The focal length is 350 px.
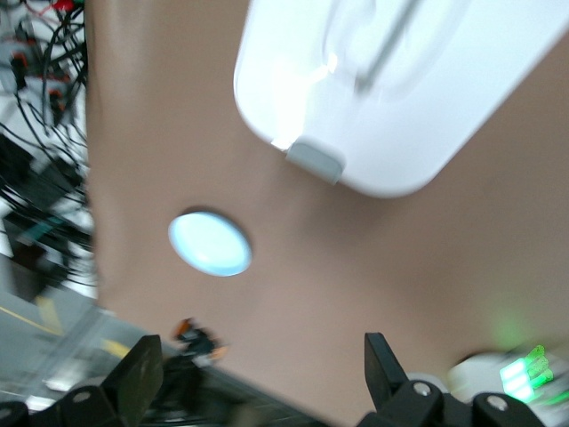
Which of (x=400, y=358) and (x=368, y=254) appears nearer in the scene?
(x=368, y=254)

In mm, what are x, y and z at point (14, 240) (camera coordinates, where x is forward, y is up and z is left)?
(968, -73, 773)

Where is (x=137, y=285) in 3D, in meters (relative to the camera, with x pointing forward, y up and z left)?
(1.024, -0.210, 0.446)

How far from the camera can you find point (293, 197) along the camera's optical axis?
0.636m

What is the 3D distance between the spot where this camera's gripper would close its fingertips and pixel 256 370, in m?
1.088

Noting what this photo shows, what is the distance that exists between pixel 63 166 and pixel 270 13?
2.241ft

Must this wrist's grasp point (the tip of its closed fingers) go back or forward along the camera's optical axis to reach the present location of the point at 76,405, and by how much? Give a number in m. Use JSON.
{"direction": "back", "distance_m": 0.065}

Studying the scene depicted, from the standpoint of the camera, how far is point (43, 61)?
603 mm

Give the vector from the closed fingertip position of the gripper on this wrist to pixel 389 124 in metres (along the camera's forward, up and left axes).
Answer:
(0.185, 0.151, -0.116)

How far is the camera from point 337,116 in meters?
0.359

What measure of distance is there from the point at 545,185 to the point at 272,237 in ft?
1.545

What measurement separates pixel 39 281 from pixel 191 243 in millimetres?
555

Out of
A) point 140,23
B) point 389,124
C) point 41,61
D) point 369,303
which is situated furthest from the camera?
point 369,303

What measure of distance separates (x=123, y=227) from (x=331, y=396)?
819 millimetres

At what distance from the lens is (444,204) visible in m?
0.553

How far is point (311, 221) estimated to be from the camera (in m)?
0.659

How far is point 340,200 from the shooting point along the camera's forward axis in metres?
0.610

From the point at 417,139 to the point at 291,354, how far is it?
0.825 m

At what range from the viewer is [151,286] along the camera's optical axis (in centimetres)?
100.2

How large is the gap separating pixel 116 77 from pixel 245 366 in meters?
0.940

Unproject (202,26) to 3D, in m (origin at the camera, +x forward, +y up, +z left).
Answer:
(0.489, 0.270, 0.121)

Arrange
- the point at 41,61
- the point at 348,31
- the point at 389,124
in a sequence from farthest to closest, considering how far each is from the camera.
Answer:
1. the point at 41,61
2. the point at 389,124
3. the point at 348,31

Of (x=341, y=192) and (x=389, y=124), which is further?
(x=341, y=192)

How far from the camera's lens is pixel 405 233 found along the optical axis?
61.3 cm

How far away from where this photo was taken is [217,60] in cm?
51.6

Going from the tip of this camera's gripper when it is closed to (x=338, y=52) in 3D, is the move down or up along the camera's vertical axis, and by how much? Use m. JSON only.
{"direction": "up", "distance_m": 0.212}

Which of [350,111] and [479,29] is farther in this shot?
[350,111]
